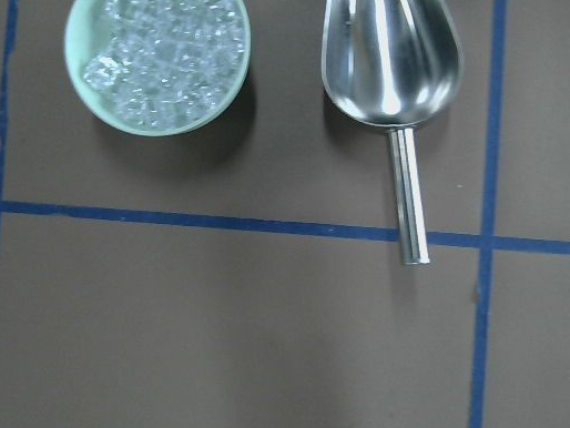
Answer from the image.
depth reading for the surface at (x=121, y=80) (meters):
0.393
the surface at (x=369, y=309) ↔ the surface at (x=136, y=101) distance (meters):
0.238
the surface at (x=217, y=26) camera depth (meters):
0.381
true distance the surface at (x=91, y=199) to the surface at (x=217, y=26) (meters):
0.175
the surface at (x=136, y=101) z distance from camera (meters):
0.390
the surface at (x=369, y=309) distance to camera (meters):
0.396
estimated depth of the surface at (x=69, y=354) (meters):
0.428
